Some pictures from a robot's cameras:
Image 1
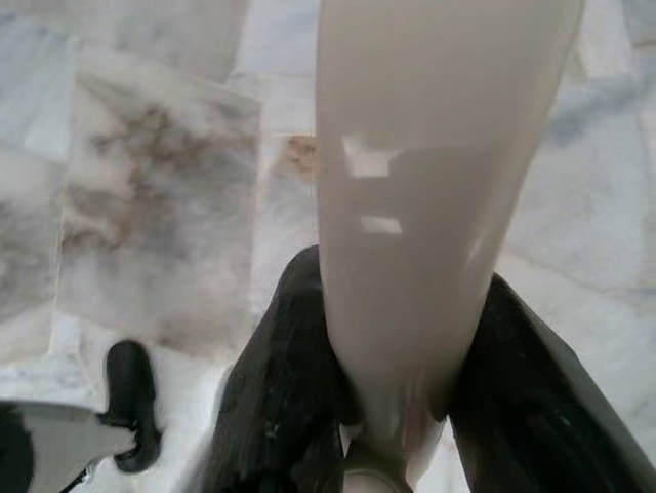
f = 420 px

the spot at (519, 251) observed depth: 67.6 cm
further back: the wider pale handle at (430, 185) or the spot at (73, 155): the spot at (73, 155)
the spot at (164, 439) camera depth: 64.8 cm
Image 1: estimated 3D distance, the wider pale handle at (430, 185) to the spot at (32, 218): 78.9 cm
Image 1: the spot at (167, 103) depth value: 68.2 cm
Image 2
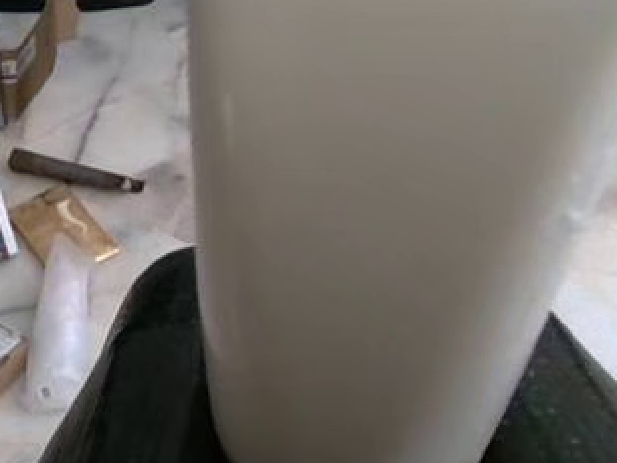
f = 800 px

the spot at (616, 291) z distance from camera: 107.1 cm
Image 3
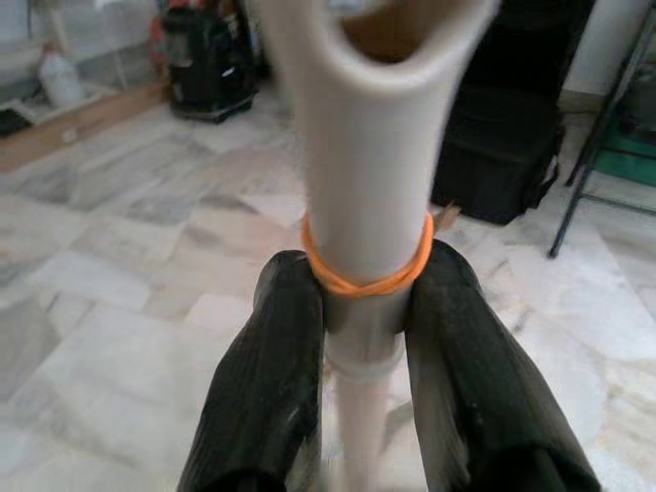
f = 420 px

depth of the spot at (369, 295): 7.5 cm
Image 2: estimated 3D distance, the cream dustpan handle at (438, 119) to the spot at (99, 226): 99.5 cm
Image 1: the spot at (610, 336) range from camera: 66.7 cm
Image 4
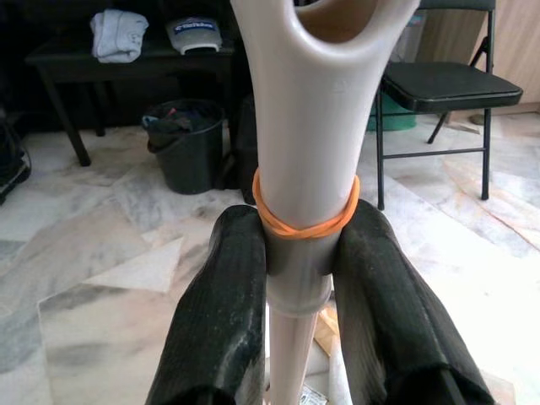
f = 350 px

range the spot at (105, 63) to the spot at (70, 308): 80.3 cm
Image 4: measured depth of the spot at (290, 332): 11.8 cm
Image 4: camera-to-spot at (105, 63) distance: 117.7 cm
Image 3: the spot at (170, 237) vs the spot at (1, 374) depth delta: 33.4 cm
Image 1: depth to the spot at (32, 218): 67.2 cm
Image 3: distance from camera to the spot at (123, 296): 106.5 cm
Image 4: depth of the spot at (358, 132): 6.7 cm
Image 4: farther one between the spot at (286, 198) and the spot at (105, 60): the spot at (105, 60)
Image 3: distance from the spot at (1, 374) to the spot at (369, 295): 114.0 cm
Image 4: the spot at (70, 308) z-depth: 92.2 cm
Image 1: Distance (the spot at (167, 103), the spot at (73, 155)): 17.6 cm
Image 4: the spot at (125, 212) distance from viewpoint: 121.8 cm
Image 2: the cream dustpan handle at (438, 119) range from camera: 6.7 cm
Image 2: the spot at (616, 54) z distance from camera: 6.6 cm
